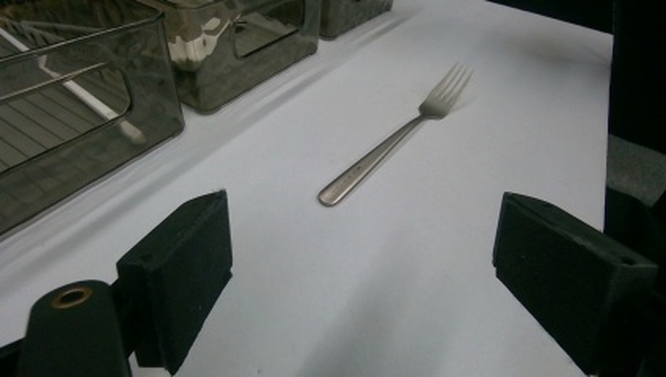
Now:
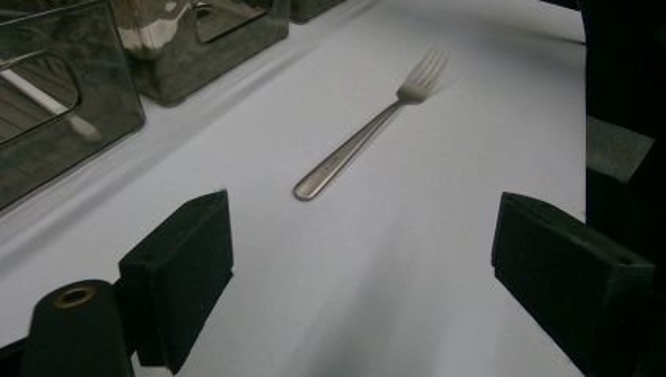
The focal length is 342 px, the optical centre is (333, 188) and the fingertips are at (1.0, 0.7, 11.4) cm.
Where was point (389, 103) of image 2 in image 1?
[412, 118]
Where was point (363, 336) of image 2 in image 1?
[365, 338]
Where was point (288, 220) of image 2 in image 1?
[311, 224]
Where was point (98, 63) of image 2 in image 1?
[148, 74]
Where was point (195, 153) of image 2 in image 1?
[228, 157]
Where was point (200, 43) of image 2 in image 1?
[236, 57]
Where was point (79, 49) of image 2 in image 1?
[134, 62]
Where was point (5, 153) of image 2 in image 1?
[64, 152]
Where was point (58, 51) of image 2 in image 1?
[118, 63]
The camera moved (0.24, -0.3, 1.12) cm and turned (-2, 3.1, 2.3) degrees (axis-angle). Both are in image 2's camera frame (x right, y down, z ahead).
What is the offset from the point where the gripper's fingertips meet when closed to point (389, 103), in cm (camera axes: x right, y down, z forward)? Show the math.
Match in image 1: (412, 118)
Lens distortion: small
Without the rotation = (412, 118) rotated by (2, -3.1, -2.3) degrees = (390, 104)
Shift in x = 390 - 389 = 1 px, too small to triangulate
Depth by eye ≈ 26.8 cm
Right of the camera = (x - centre x) × depth / focal length = (389 - 333) × 26.8 / 342 = 4.4 cm
Down from the camera = (y - centre y) × depth / focal length = (103 - 188) × 26.8 / 342 = -6.7 cm
Offset = (right, down, depth) - fingertips = (4.4, -6.7, 26.8) - (1.0, 0.7, 11.4) = (3.4, -7.4, 15.4) cm
If I closed now, would that point be between the fingertips? no
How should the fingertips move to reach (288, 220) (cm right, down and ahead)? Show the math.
Match in image 1: (311, 224)
Lens distortion: small
Without the rotation = (311, 224) rotated by (2, -3.1, -2.3) degrees = (294, 213)
Shift in y = 213 - 220 = -7 px, too small to triangulate
Depth by eye ≈ 18.3 cm
Right of the camera = (x - centre x) × depth / focal length = (288 - 333) × 18.3 / 342 = -2.4 cm
Down from the camera = (y - centre y) × depth / focal length = (220 - 188) × 18.3 / 342 = 1.7 cm
Offset = (right, down, depth) - fingertips = (-2.4, 1.7, 18.3) - (1.0, 0.7, 11.4) = (-3.4, 1.0, 6.9) cm
If I closed now, would that point be between the fingertips? no
